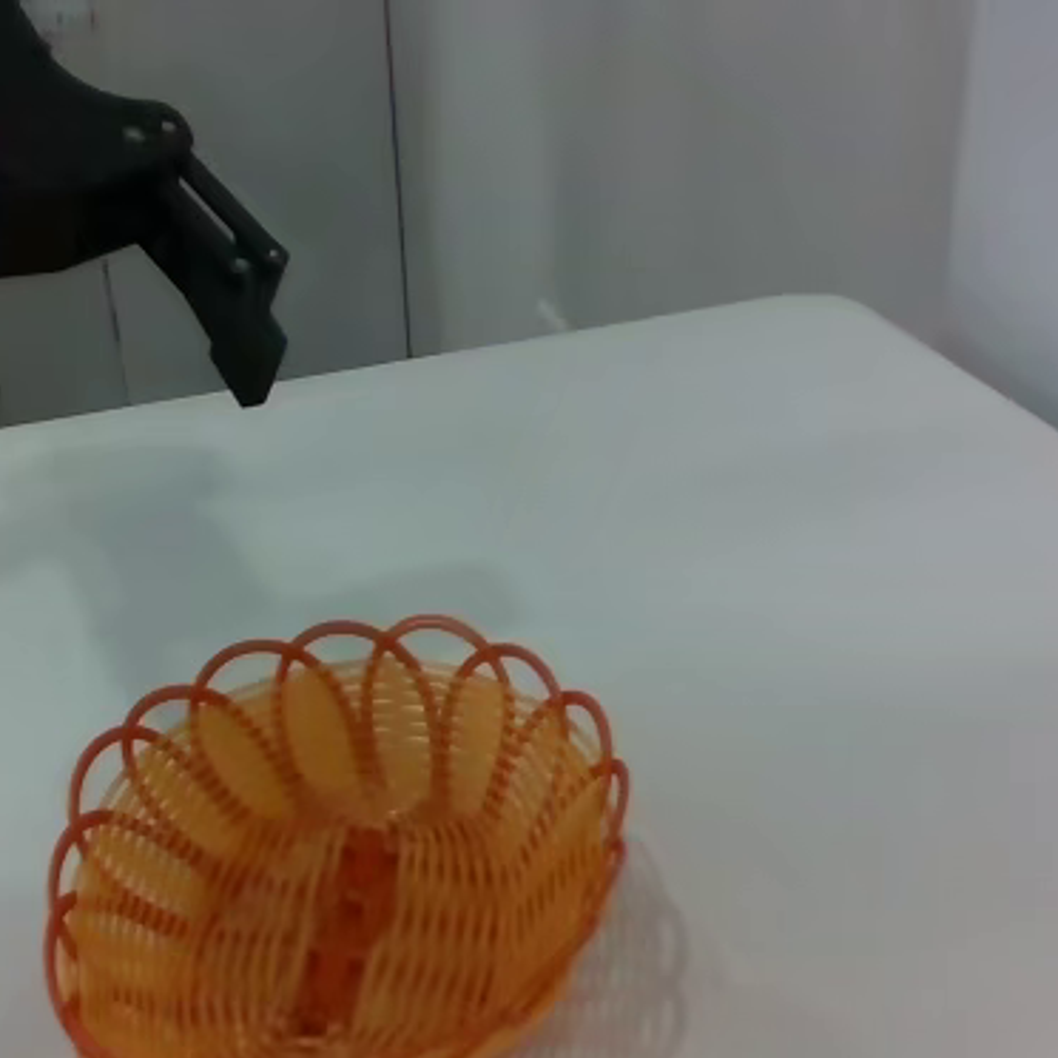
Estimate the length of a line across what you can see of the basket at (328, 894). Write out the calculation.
Real span ≈ 16.1 cm
Edge pixels: (49, 884), (612, 884)
Apparent span = 612 − 49 = 563 px
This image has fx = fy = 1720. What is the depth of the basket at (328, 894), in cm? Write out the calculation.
Distance from the camera = focal length × real span ÷ apparent span = 1720 × 16.1 ÷ 563 = 49.2 cm
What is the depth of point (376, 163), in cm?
206.5
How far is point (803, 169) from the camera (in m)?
1.016
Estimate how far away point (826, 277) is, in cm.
100.1
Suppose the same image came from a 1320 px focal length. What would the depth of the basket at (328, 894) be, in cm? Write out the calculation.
Distance from the camera = focal length × real span ÷ apparent span = 1320 × 16.1 ÷ 563 = 37.7 cm
